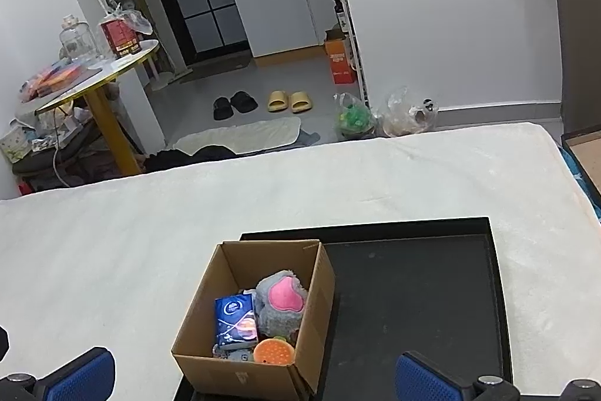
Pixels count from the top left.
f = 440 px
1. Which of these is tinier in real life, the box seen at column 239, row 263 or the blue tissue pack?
The blue tissue pack.
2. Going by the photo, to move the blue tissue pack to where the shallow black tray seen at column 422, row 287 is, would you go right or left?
Right.
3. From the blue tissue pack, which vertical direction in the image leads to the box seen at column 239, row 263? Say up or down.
Up.
